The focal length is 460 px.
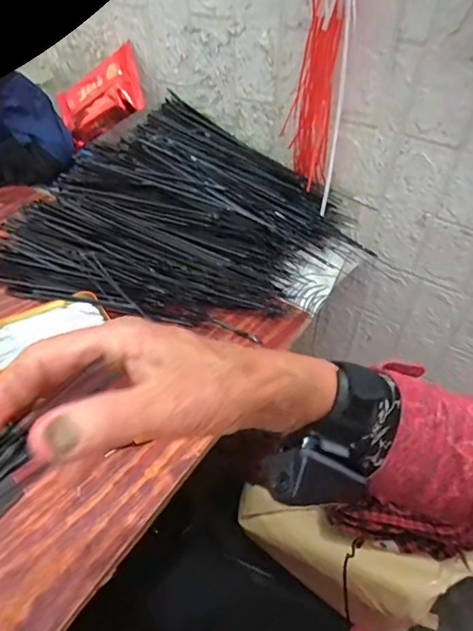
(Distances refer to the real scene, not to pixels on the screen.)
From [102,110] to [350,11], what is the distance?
45.0 centimetres

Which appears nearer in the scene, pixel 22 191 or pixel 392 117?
pixel 392 117

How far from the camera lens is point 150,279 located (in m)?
0.588

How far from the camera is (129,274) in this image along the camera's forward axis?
59.6 centimetres

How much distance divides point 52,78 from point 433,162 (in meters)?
0.753

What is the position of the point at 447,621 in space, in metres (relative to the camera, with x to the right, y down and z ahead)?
(0.467, 0.679, 1.018)

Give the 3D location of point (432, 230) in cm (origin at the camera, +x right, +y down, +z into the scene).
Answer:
(29.1, -12.6, 68.1)

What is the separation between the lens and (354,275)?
2.616 feet

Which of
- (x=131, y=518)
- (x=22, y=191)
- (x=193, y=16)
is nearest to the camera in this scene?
(x=131, y=518)

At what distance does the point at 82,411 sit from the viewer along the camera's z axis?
0.189 metres

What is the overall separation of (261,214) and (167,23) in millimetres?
362

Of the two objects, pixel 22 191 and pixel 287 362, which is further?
pixel 22 191

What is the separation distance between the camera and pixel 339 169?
69.9 cm

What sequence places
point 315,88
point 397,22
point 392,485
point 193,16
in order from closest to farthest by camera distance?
point 392,485
point 397,22
point 315,88
point 193,16

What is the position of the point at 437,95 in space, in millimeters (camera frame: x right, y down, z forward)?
(250, -275, 573)

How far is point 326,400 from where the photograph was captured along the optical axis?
0.262 metres

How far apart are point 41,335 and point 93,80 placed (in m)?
0.498

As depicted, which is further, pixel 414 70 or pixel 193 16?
pixel 193 16

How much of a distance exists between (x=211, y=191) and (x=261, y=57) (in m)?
0.215

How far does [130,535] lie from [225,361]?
25.0 centimetres

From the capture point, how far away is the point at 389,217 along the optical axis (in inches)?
27.51

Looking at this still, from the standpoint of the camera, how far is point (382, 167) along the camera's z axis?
0.666 metres

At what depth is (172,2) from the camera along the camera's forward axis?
27.76 inches
